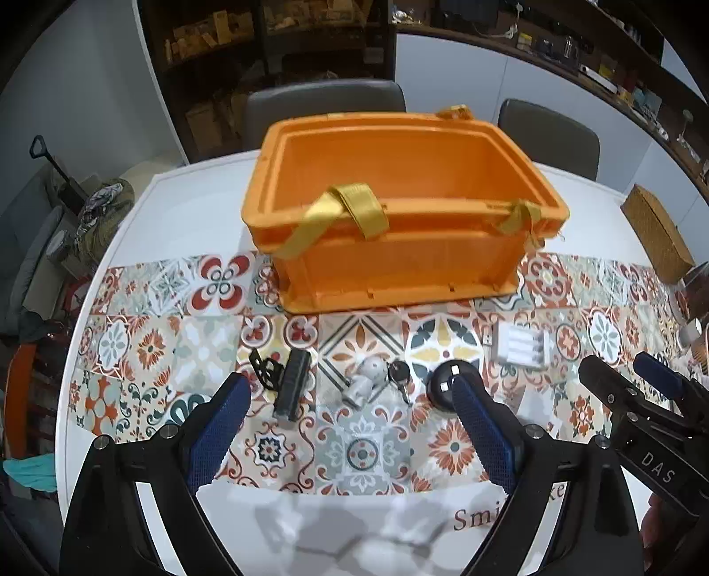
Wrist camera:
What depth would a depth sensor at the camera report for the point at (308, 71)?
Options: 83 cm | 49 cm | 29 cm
83 cm
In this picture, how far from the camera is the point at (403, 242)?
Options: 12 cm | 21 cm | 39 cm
21 cm
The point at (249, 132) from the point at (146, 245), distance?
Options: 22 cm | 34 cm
34 cm
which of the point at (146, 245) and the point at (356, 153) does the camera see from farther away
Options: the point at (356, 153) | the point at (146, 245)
the point at (146, 245)
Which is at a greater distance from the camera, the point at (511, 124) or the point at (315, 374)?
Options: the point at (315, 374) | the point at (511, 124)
the point at (511, 124)
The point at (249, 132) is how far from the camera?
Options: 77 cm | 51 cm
51 cm
